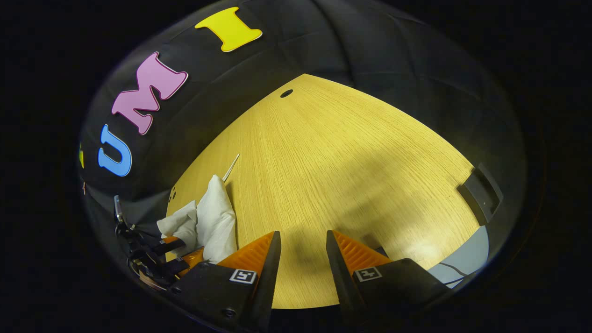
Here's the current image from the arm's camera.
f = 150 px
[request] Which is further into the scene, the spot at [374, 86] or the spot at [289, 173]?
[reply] the spot at [374, 86]
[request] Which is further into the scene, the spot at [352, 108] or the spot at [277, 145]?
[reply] the spot at [277, 145]
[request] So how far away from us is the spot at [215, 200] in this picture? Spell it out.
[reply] twenty-nine centimetres
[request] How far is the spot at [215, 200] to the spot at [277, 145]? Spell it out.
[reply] twenty centimetres
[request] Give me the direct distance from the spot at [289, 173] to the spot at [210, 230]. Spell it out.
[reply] twenty-two centimetres
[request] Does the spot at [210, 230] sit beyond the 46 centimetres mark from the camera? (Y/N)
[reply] N
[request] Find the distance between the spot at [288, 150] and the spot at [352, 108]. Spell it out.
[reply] seventeen centimetres
